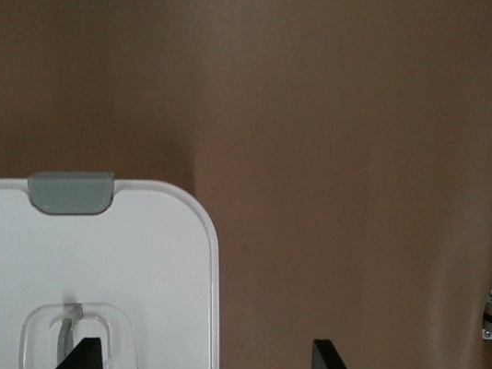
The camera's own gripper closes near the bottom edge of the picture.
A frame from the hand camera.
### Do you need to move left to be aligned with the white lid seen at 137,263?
yes

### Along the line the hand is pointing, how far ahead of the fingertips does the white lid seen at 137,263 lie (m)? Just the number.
0.134

